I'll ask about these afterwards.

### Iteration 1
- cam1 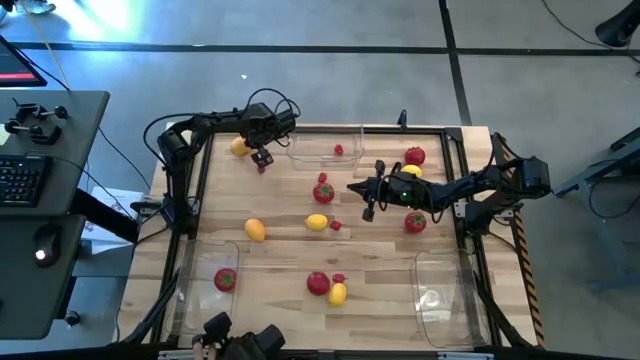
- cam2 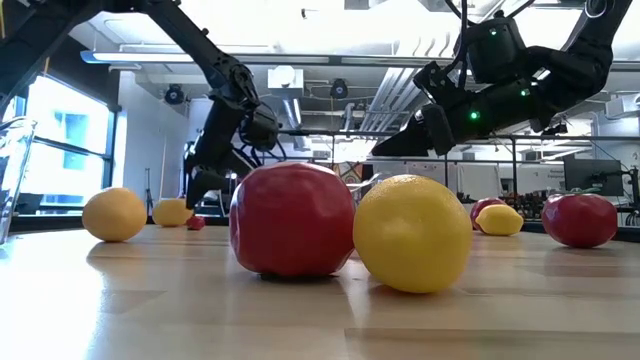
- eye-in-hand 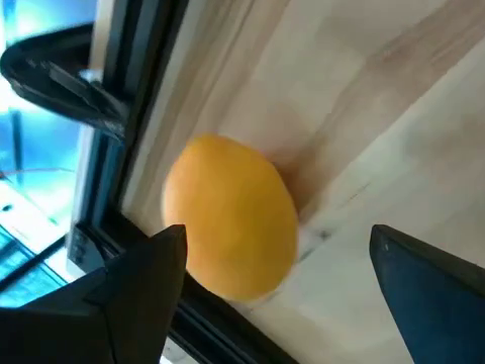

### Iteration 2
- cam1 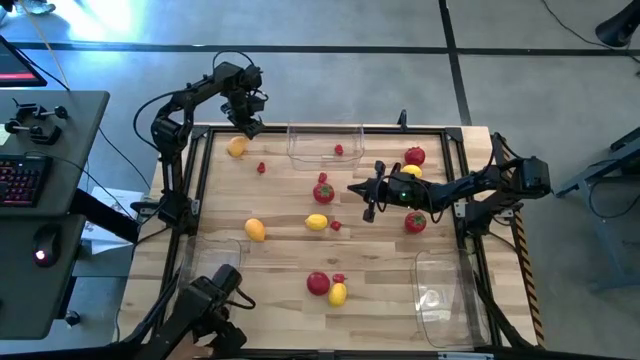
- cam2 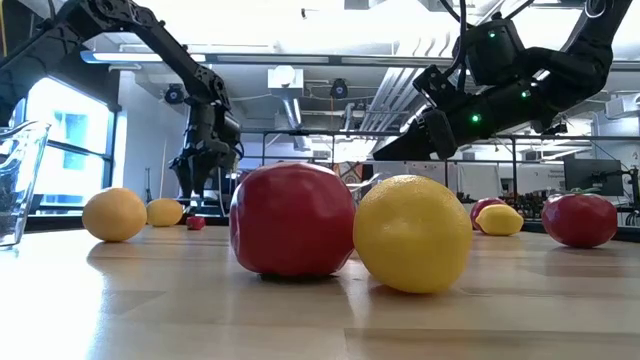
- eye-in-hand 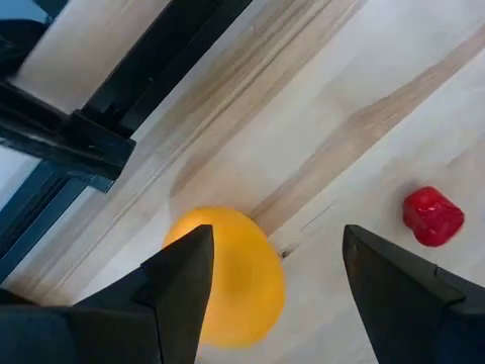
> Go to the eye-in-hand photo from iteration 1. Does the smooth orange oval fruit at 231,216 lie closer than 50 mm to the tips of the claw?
Yes
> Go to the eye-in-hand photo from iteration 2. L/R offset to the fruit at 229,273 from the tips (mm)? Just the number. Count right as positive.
-20
